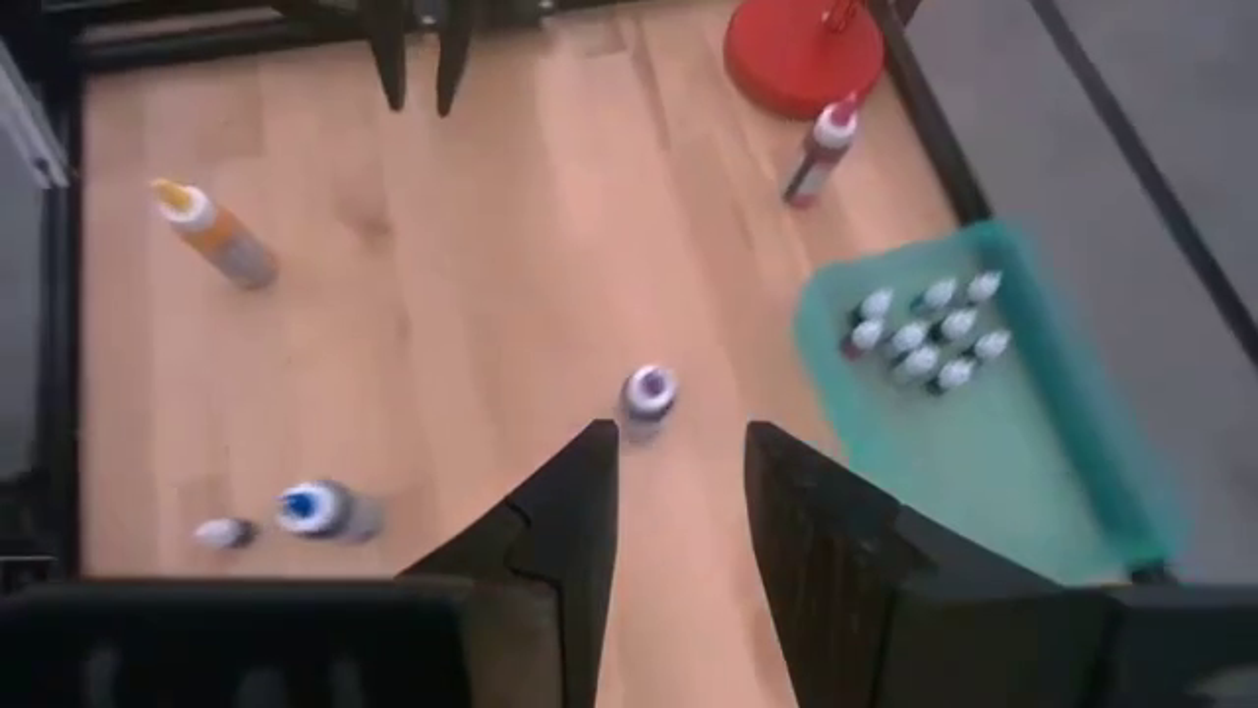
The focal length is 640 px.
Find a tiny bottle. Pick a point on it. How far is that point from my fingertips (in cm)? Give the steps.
Where the fingertips would meet: at (687, 462), depth ~ 10.9 cm
Tiny bottle: at (207, 225), depth ~ 42.2 cm
Ahead = object depth - fingertip depth = 42.2 - 10.9 = 31.3 cm
Right of the fingertips ~ -28.9 cm
Down from the fingertips ~ -10.4 cm
Total distance = sqrt(ahead**2 + right**2 + down**2) = sqrt(31.3**2 + (-28.9)**2 + (-10.4)**2) = 43.9 cm
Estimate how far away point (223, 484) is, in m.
0.450
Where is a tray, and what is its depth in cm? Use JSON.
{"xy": [1015, 455], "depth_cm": 49.0}
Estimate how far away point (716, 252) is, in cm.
53.3
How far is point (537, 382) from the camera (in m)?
0.488
